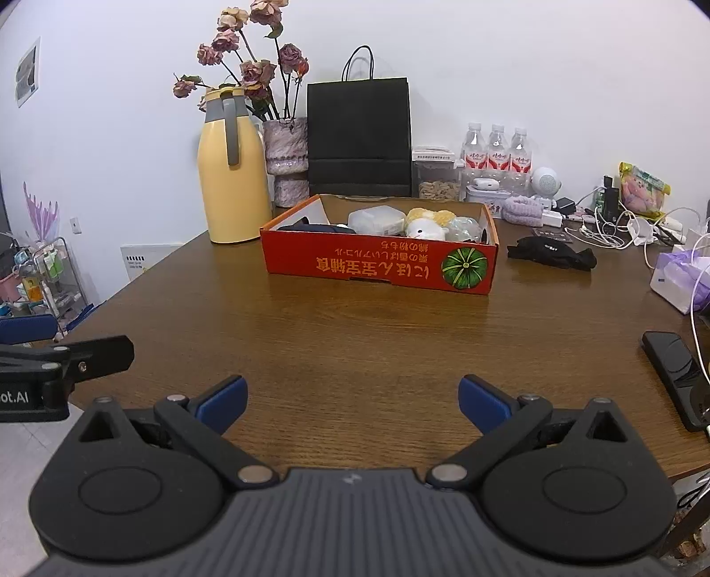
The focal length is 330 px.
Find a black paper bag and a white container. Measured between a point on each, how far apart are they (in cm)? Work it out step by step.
Black paper bag: pixel (358, 121), depth ~ 69.5 cm
White container: pixel (376, 221), depth ~ 53.1 cm
Difference in the image plane ~ 28.8 cm
Depth difference = 69.5 - 53.1 = 16.4 cm
Distance = sqrt(difference in the image plane**2 + depth difference**2) = sqrt(28.8**2 + 16.4**2) = 33.1 cm
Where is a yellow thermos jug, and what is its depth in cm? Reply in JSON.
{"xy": [230, 153], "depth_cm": 51.6}
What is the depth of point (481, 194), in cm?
69.7
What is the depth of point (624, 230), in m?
0.633
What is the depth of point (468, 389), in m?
0.121
